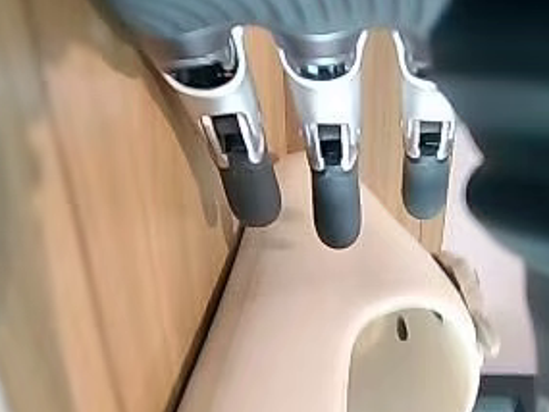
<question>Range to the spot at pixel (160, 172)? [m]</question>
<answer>0.09</answer>
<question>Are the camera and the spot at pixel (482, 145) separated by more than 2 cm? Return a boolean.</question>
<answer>true</answer>
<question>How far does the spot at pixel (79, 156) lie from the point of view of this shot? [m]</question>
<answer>0.06</answer>
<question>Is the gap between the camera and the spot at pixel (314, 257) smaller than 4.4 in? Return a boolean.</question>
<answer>false</answer>
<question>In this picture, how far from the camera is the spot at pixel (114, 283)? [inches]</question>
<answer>3</answer>
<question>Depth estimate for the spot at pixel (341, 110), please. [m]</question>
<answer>0.11</answer>
